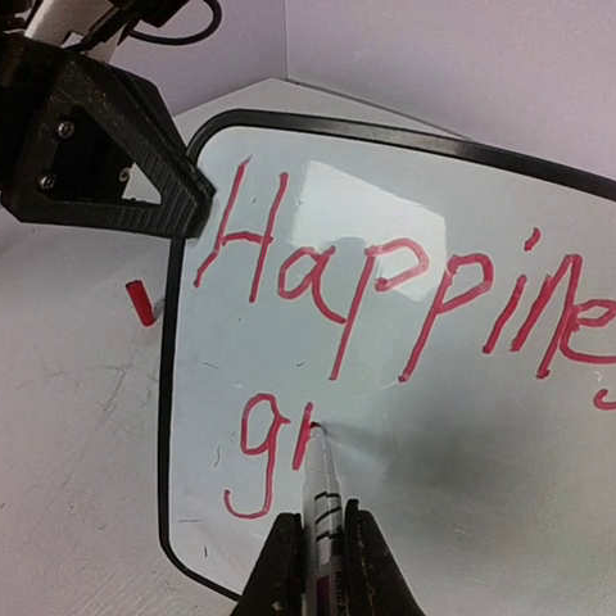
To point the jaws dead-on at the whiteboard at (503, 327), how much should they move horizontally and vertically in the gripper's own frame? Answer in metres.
It's 0.050 metres right and 0.030 metres up in the gripper's frame.

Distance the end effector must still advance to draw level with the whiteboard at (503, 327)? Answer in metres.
Roughly 0.042 metres ahead of the tips.

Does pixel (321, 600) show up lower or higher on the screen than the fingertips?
Pixel (321, 600) is lower in the frame.

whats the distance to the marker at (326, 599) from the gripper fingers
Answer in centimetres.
About 3.2 centimetres straight-line.

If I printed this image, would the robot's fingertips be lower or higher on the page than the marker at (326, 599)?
The robot's fingertips are higher in the image.

